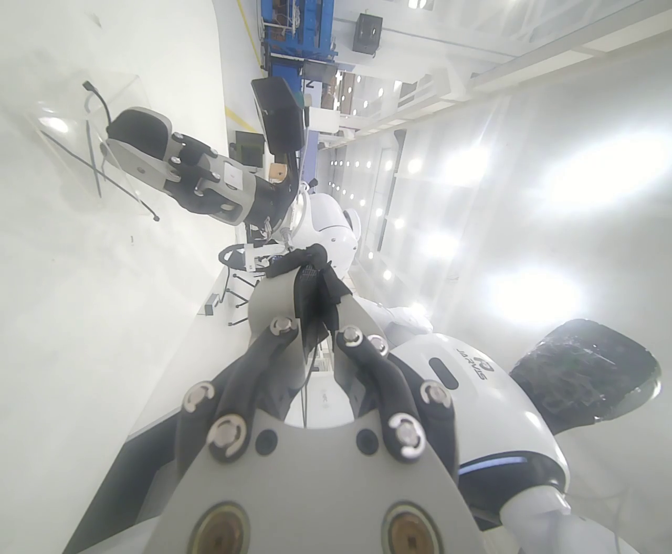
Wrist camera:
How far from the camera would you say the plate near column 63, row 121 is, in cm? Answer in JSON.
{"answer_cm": 19.3}
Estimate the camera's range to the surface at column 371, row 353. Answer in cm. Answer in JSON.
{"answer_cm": 8.7}
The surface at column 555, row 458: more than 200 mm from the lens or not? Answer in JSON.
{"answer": true}
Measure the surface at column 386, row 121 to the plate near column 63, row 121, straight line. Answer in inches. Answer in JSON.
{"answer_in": 268.3}
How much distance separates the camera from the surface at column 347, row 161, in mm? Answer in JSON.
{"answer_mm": 7276}
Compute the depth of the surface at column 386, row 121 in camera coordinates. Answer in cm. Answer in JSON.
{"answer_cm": 570.2}
